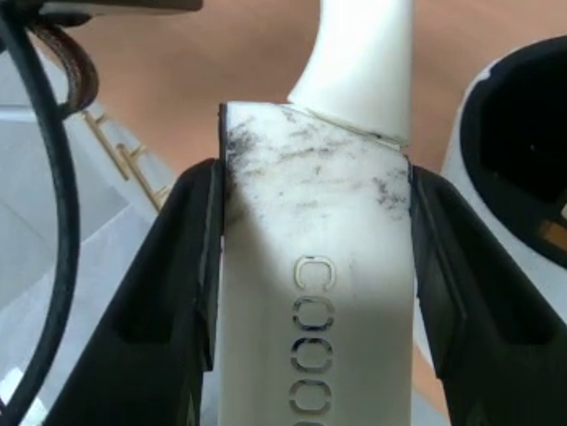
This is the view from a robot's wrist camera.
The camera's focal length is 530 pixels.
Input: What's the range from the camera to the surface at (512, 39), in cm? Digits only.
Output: 56.3
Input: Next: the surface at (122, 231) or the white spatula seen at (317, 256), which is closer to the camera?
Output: white spatula seen at (317, 256)
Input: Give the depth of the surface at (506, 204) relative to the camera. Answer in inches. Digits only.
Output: 9.3
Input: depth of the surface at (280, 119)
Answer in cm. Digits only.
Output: 13.2
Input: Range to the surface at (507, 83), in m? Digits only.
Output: 0.273
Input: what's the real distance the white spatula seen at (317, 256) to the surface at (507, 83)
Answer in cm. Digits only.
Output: 19.7
